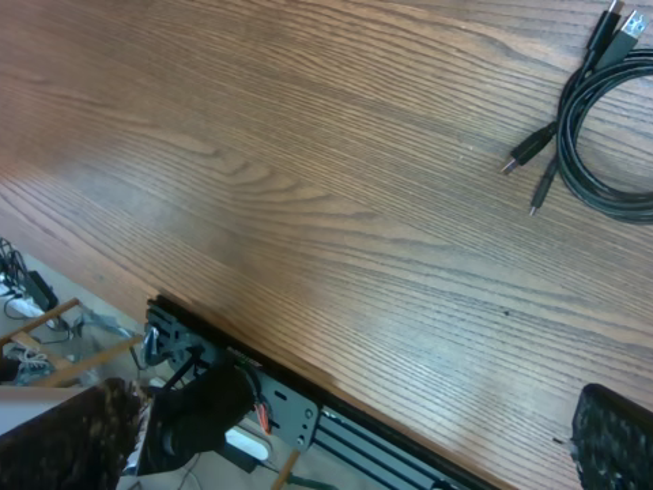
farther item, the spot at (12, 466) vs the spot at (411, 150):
The spot at (411, 150)
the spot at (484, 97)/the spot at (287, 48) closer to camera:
The spot at (484, 97)
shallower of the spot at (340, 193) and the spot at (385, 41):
The spot at (385, 41)
